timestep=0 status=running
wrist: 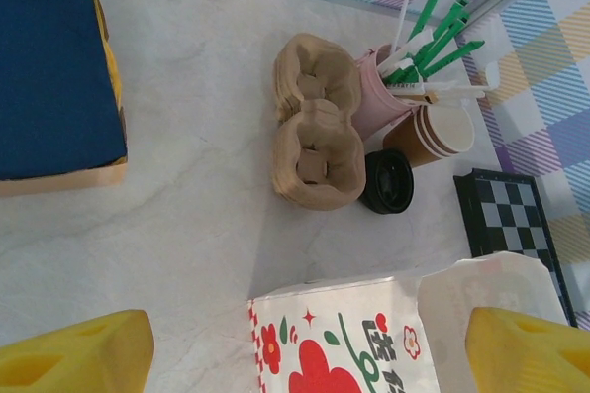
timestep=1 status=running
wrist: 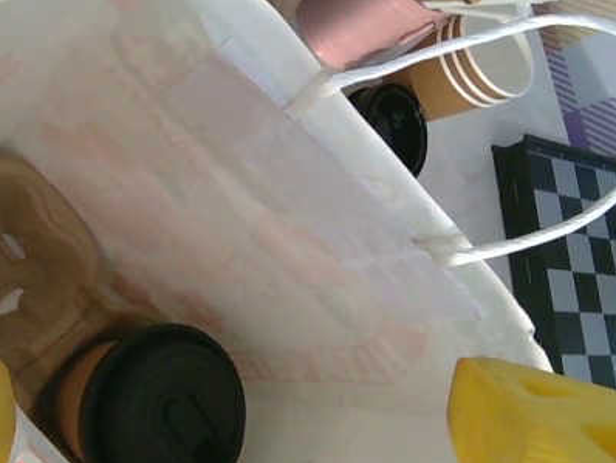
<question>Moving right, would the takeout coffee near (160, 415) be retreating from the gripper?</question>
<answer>no</answer>
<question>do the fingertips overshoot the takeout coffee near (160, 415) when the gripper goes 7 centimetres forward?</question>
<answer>no</answer>
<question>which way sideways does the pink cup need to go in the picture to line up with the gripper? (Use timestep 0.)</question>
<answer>left</answer>
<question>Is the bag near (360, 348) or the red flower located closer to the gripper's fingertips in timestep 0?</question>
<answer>bag</answer>
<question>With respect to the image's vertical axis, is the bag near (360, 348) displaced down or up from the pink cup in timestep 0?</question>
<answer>down</answer>
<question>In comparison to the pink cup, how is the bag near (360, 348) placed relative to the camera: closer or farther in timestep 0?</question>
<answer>closer</answer>
